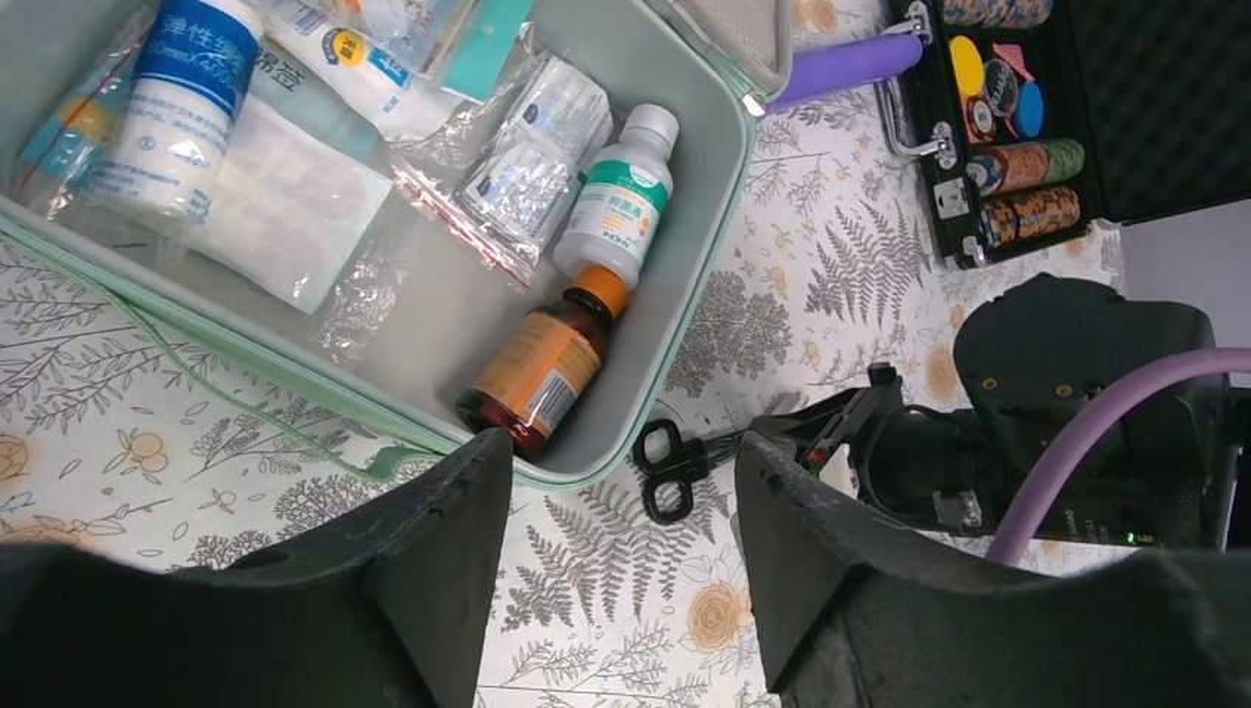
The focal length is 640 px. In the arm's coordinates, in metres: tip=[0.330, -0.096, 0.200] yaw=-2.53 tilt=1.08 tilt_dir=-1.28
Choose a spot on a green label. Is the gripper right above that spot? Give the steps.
Green label: pixel (620, 199)
Going straight down, the gripper lands at: (425, 436)
Offset right in the picture ~ 0.078 m
Offset up in the picture ~ 0.118 m
Picture right, in the arm's axes = (cos(yaw), sin(yaw)) = (cos(-2.53), sin(-2.53)) = (-0.819, -0.574)
Picture up, in the arm's axes = (-sin(yaw), cos(yaw)) = (0.574, -0.819)
Move = offset right * picture right + offset up * picture up = 0.078 * (-0.819, -0.574) + 0.118 * (0.574, -0.819) = (0.004, -0.141) m
New position = tip + move = (0.330, -0.096) + (0.004, -0.141) = (0.334, -0.237) m
Distance to move = sqrt(0.004**2 + (-0.141)**2) = 0.141 m
Lined up (within 0.02 m)? 0.141 >= 0.02, so no
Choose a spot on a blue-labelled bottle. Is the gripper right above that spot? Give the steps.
Blue-labelled bottle: pixel (177, 89)
Going straight down, the gripper lands at: (425, 436)
Offset right in the picture ~ -0.105 m
Offset up in the picture ~ 0.121 m
Picture right, in the arm's axes = (cos(yaw), sin(yaw)) = (cos(-2.53), sin(-2.53)) = (-0.819, -0.574)
Picture up, in the arm's axes = (-sin(yaw), cos(yaw)) = (0.574, -0.819)
Move = offset right * picture right + offset up * picture up = -0.105 * (-0.819, -0.574) + 0.121 * (0.574, -0.819) = (0.155, -0.039) m
New position = tip + move = (0.330, -0.096) + (0.155, -0.039) = (0.485, -0.135) m
Distance to move = sqrt(0.155**2 + (-0.039)**2) = 0.160 m
Lined up (within 0.02 m)? 0.160 >= 0.02, so no
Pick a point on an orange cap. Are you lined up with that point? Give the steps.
Orange cap: pixel (601, 286)
Going straight down, the gripper lands at: (425, 436)
Offset right in the picture ~ 0.073 m
Offset up in the picture ~ 0.075 m
Picture right, in the arm's axes = (cos(yaw), sin(yaw)) = (cos(-2.53), sin(-2.53)) = (-0.819, -0.574)
Picture up, in the arm's axes = (-sin(yaw), cos(yaw)) = (0.574, -0.819)
Move = offset right * picture right + offset up * picture up = 0.073 * (-0.819, -0.574) + 0.075 * (0.574, -0.819) = (-0.017, -0.103) m
New position = tip + move = (0.330, -0.096) + (-0.017, -0.103) = (0.313, -0.199) m
Distance to move = sqrt((-0.017)**2 + (-0.103)**2) = 0.104 m
Lined up (within 0.02 m)? 0.104 >= 0.02, so no
